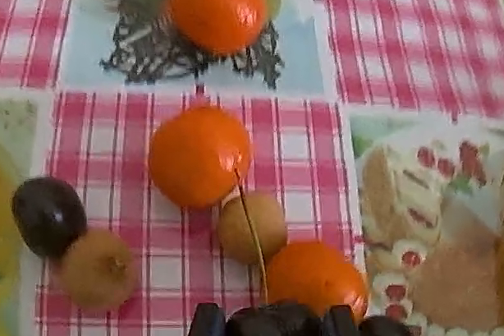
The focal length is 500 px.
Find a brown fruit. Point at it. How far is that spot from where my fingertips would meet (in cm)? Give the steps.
Where the fingertips would meet: at (266, 315), depth ≈ 13.1 cm
Brown fruit: at (96, 272), depth ≈ 15.1 cm
Forward = object depth − fingertip depth = 15.1 − 13.1 = 2.0 cm
Right of the fingertips ≈ -5.4 cm
Down from the fingertips ≈ -0.7 cm
Distance = √(forward² + right² + down²) = √(2.0² + (-5.4)² + (-0.7)²) = 5.8 cm
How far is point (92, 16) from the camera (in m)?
0.211
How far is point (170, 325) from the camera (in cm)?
17.1
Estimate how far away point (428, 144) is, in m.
0.224
